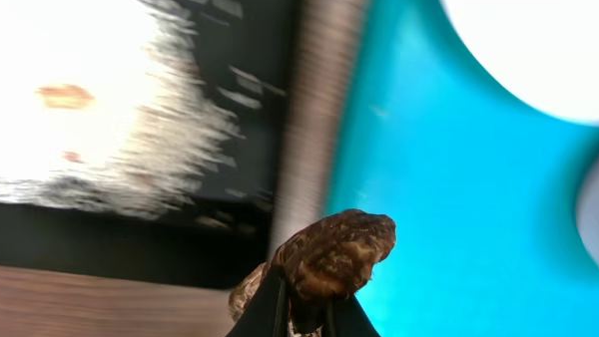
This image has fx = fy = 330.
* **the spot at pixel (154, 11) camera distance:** 150 millimetres.
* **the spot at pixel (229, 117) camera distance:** 169 millimetres.
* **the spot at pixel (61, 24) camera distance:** 151 millimetres.
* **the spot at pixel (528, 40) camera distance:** 133 millimetres.
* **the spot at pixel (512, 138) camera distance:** 172 millimetres.
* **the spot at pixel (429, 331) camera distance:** 225 millimetres.
